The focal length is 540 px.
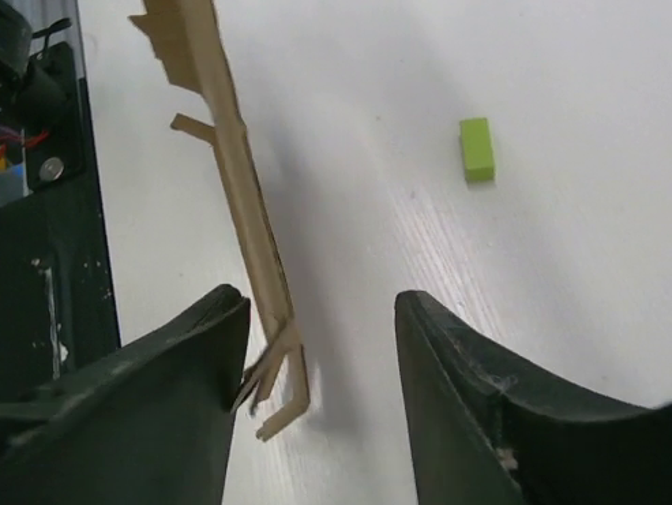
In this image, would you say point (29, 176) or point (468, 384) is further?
point (29, 176)

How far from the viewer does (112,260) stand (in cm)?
53.5

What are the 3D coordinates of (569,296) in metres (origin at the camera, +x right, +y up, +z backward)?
(0.185, -0.035, -0.426)

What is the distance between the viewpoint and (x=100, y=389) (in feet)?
0.25

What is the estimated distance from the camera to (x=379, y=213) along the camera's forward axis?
0.49 m

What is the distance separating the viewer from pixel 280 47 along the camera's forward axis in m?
0.58

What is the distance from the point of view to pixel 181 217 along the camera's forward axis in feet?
1.75

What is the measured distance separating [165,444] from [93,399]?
0.01 meters

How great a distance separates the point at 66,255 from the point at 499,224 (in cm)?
42.8

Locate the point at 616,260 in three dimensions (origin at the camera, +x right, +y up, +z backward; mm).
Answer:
(224, -6, -428)

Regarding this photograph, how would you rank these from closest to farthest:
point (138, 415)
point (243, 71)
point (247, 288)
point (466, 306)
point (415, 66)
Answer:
point (138, 415)
point (466, 306)
point (247, 288)
point (415, 66)
point (243, 71)

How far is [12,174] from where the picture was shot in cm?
60.2

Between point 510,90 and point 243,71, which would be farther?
point 243,71

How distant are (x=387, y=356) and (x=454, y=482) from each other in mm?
360

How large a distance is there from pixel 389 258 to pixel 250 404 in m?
0.17

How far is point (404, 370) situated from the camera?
141mm

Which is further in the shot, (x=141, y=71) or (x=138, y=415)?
(x=141, y=71)

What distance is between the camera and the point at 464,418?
8.0cm

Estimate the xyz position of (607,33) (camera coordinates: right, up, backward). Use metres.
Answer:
(0.256, 0.207, -0.495)

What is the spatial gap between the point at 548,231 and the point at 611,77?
0.16 meters

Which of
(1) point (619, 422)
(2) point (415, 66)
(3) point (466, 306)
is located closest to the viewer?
(1) point (619, 422)

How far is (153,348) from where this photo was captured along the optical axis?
3.72 inches

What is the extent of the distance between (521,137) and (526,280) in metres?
0.13
